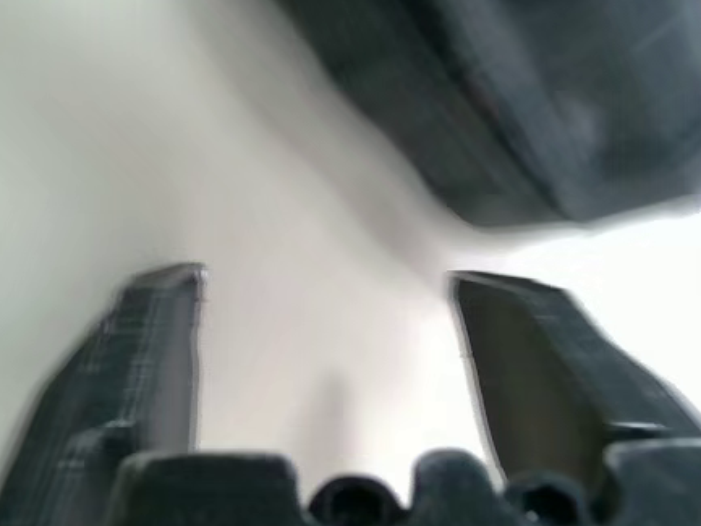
[request] Find the depth of the spot at pixel (627, 390).
[reply] about 7.0 cm
[request] depth from camera for the spot at pixel (101, 186)
[reply] about 9.9 cm
[request] Find out if the spot at pixel (13, 83) is farther than 20 cm from the camera
True or false?
[reply] false
[request] how far away is the spot at pixel (86, 431) from the camera in this shot
[reply] about 6.1 cm
[request] What is the range offset of the spot at pixel (240, 144) behind the spot at pixel (26, 65)?
[reply] about 2.8 cm
[request] Using depth, how far is the spot at pixel (13, 83) from the spot at pixel (240, 144)?
[reply] about 4.2 cm
[request] How far is the spot at pixel (172, 76) from me, looking through this camera?
[reply] about 11.3 cm
